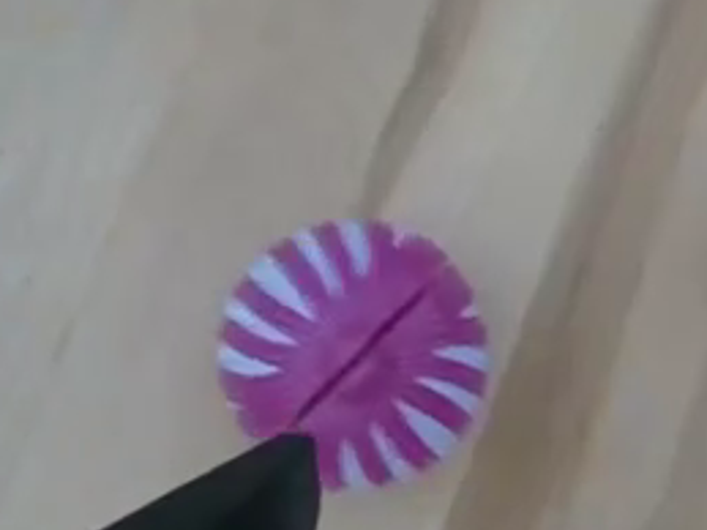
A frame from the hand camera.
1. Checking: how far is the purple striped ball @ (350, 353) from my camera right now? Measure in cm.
17.6
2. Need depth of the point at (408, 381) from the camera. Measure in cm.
17.7
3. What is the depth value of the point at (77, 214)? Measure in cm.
21.3
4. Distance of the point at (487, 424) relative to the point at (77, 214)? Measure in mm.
104
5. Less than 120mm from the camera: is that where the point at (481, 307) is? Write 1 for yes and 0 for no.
0
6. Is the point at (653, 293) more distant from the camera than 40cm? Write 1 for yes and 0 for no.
0
